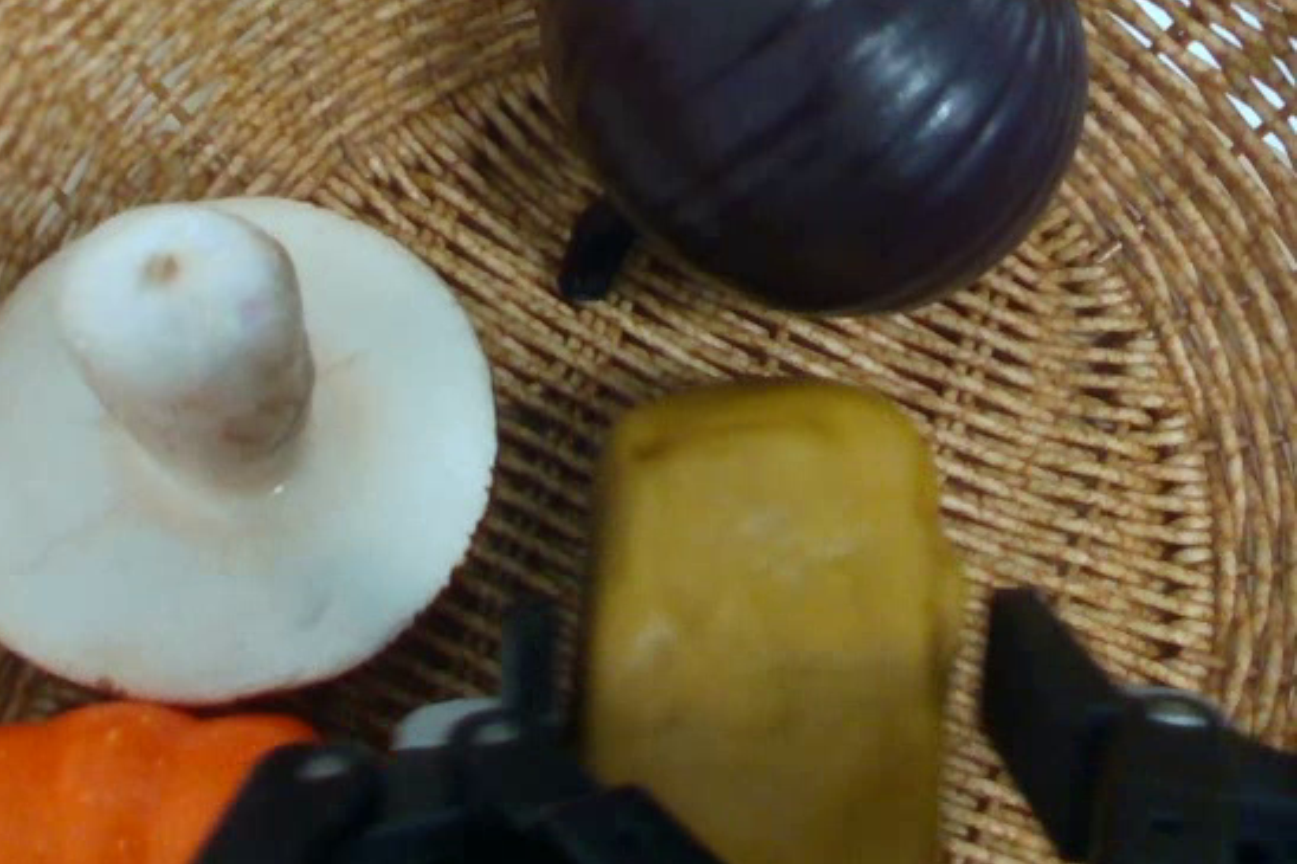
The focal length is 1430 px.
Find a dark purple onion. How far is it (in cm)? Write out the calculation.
Pixel: (824, 98)
Opposite edges: (566, 123), (1080, 123)
Apparent size = 1080 − 566 = 514 px
Physical size ≈ 6.9 cm
Depth = focal length × physical size / apparent size = 1430 × 6.9 / 514 = 19.2 cm
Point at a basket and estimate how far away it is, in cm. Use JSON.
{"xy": [1168, 526], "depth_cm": 24.3}
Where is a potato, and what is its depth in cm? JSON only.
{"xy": [765, 607], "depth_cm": 18.2}
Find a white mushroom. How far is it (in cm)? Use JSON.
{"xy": [211, 455], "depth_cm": 18.0}
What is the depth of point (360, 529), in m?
0.201
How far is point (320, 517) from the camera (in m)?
0.201
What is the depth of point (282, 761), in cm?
14.1
